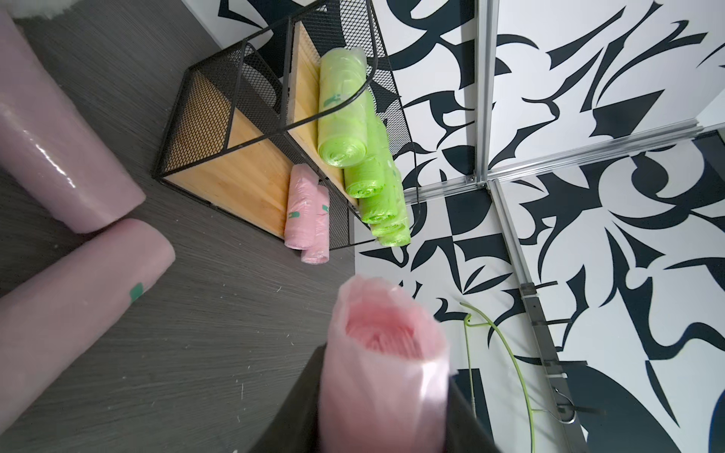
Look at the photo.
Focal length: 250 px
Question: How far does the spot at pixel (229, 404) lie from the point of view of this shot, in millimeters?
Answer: About 301 mm.

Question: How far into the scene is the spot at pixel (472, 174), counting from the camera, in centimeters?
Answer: About 81.2 cm.

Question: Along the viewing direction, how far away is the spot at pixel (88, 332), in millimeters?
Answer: About 169 mm.

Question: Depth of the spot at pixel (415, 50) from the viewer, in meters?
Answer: About 0.473 m.

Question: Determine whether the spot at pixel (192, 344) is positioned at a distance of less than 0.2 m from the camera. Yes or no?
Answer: No.

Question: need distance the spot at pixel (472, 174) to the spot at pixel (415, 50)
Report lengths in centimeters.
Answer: About 44.9 cm.

